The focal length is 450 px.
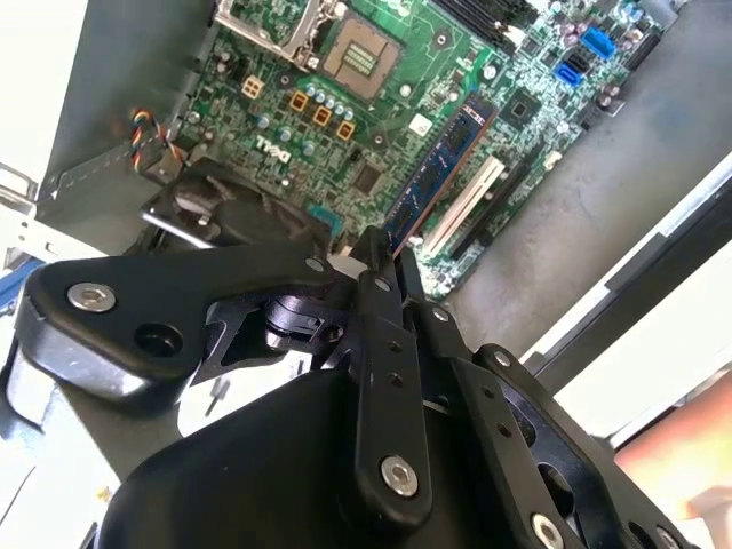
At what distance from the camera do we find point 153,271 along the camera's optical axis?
8.2 cm

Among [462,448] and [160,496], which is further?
[462,448]

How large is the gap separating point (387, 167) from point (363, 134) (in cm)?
3.0

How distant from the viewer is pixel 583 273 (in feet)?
0.84

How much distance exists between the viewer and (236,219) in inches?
9.65

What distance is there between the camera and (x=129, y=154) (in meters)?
0.27

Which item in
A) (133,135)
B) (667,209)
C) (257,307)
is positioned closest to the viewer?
(257,307)

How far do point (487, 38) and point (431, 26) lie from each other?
3.6 centimetres

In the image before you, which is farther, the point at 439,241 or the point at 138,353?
the point at 439,241

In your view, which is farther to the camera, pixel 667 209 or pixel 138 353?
pixel 667 209

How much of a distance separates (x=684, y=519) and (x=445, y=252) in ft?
1.70

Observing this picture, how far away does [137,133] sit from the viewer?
25.8 centimetres

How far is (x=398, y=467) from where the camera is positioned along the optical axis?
0.06m

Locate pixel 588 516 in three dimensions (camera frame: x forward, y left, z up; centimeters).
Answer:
(8.5, -4.2, -4.6)

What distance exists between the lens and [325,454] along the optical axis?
70 mm

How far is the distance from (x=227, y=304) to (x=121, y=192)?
20.7cm

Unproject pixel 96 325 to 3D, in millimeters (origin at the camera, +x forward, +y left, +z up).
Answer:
(66, 40, -8)

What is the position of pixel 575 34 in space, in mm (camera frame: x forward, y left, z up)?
(283, -133, 151)

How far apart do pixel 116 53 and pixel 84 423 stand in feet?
0.63

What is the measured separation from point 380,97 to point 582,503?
0.28 m

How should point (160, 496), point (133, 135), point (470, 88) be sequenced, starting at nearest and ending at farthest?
point (160, 496) → point (133, 135) → point (470, 88)

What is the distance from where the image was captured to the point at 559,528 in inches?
2.55

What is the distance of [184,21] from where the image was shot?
252mm
